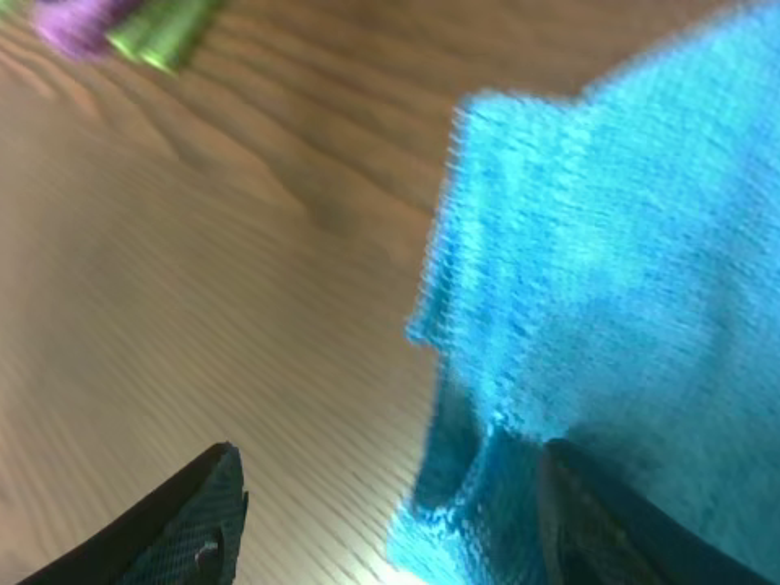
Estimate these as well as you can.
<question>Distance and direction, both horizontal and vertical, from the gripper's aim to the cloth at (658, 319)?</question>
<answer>64 mm to the right and 15 mm up</answer>
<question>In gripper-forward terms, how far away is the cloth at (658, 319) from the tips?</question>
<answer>around 36 mm</answer>
